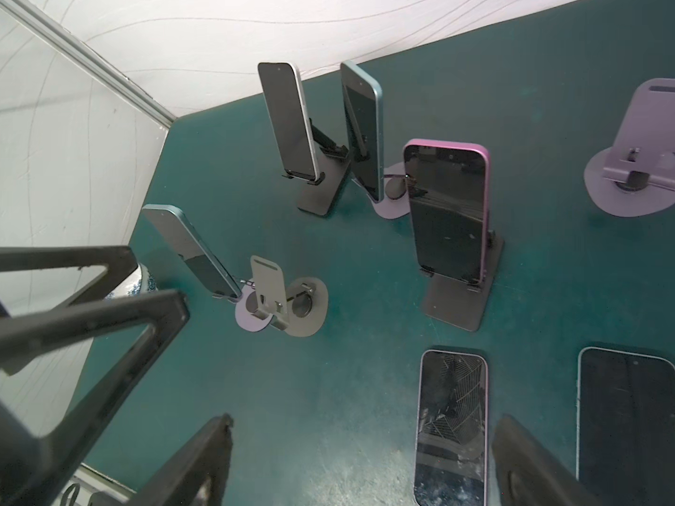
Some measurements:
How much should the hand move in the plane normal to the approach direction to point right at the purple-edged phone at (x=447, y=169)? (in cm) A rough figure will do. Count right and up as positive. [7, 3]
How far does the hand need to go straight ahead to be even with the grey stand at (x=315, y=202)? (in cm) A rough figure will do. 44
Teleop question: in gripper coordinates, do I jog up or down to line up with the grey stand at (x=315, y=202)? down
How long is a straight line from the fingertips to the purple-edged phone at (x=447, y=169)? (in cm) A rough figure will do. 21
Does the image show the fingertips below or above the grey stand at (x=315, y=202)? below
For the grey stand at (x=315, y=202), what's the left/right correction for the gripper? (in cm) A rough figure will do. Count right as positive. -7
